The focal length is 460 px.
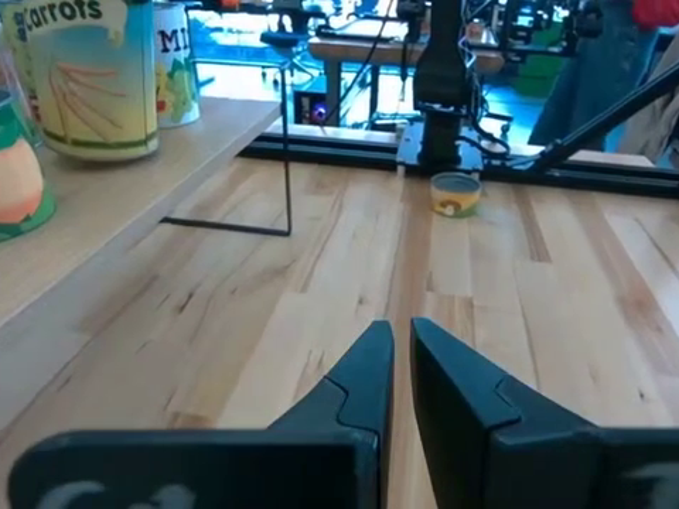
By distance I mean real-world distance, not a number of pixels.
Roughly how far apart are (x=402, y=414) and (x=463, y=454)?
265 mm

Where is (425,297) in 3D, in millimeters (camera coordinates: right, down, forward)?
(81, 41, 430)

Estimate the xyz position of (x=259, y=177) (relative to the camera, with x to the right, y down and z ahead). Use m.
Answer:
(-0.113, -0.109, 0.658)

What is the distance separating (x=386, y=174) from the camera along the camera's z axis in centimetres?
68.4

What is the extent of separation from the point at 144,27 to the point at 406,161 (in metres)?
0.46

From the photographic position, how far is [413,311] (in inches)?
16.25

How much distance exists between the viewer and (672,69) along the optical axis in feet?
1.84

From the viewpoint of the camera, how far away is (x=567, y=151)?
0.65 m

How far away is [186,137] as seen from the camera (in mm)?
351

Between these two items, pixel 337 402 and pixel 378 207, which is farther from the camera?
pixel 378 207

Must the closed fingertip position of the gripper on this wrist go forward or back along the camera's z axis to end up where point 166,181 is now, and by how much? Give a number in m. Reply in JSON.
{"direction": "forward", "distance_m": 0.172}

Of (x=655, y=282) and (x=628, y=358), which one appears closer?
(x=628, y=358)

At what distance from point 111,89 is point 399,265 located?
30.3cm

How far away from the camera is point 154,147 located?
307 millimetres

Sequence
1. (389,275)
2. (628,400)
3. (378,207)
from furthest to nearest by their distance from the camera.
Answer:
1. (378,207)
2. (389,275)
3. (628,400)

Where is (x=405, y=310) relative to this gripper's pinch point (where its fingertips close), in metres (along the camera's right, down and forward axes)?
(0.046, 0.031, 0.306)

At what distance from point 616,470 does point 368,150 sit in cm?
71.4

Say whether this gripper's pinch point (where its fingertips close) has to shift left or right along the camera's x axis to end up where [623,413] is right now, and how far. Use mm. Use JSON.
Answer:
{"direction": "right", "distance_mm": 190}

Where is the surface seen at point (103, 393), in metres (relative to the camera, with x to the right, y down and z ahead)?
(-0.166, 0.099, 0.327)

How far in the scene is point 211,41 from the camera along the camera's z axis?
353.6 cm

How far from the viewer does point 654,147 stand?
1.97 metres

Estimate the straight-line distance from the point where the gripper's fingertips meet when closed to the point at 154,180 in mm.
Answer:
224

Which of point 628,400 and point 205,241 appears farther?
point 205,241

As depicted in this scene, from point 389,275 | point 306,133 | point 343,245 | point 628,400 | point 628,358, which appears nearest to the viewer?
point 628,400

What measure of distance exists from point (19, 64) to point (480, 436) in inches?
13.37

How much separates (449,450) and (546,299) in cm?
40.1

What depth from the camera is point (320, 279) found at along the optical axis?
0.45 m
